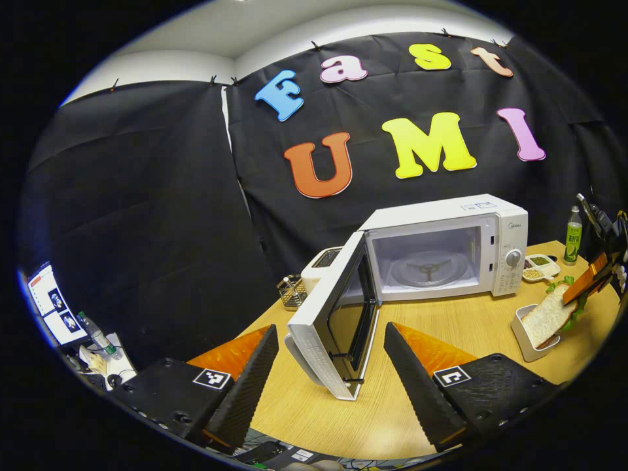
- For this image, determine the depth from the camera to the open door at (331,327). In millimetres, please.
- It's roughly 233 millimeters from the lens.
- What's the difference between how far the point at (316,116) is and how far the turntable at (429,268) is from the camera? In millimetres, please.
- It's 265 millimeters farther away.
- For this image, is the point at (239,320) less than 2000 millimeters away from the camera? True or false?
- true
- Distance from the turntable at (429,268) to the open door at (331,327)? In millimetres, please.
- Approximately 453 millimeters.
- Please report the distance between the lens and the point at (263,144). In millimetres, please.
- 912 millimeters.
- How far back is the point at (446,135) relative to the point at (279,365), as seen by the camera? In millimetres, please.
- Approximately 246 millimeters.
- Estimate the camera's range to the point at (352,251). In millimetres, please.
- It's about 374 millimeters away.
